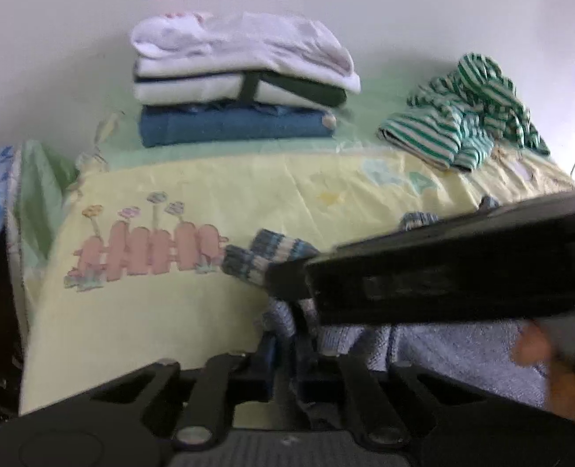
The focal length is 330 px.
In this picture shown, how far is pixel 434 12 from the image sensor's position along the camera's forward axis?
0.446 metres

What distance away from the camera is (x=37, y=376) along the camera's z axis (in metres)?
0.154

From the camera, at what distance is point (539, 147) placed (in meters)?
0.493

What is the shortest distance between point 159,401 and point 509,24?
2.606ft

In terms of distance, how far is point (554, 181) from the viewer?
0.425 meters

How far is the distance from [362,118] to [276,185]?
212 mm

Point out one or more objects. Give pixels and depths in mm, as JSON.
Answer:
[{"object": "sweater", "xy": [459, 345], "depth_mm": 182}]

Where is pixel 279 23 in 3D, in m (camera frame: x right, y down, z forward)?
(-0.011, -0.267, 0.356)

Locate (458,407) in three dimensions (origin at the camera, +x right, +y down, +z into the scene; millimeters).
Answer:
(40, 40, 61)

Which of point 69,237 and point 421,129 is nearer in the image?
point 69,237

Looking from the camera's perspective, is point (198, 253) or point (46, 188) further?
point (46, 188)

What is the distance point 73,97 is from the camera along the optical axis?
416 mm

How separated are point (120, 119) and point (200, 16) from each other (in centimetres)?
17.7

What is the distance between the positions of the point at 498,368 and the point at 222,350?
7.12 inches

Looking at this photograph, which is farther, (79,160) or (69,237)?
(79,160)

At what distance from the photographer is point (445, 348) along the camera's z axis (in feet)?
0.588

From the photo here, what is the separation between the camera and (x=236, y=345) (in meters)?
0.191

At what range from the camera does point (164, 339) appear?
188 mm
